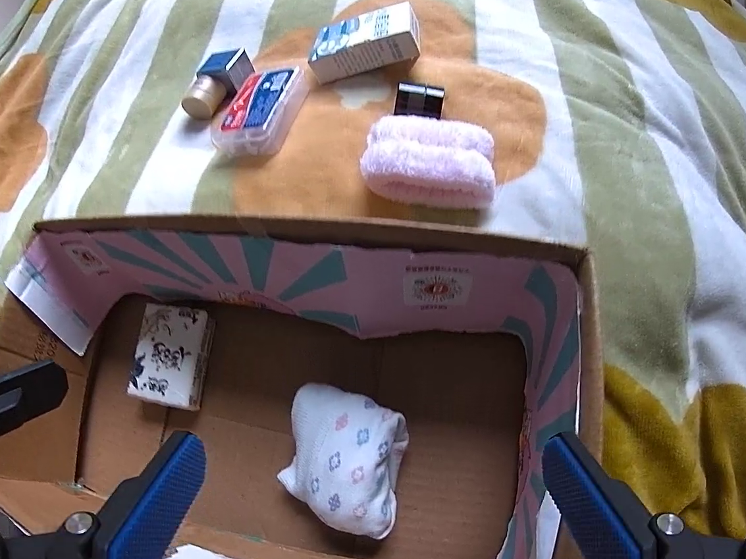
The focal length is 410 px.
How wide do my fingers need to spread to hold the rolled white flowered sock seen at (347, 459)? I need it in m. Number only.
0.05
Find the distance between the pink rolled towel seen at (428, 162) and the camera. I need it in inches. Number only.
8
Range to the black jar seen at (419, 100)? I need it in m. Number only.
0.23
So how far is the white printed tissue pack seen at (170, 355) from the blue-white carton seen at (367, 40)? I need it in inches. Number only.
10
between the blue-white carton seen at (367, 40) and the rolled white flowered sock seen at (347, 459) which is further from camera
blue-white carton
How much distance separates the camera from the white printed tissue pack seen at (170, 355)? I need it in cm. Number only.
22
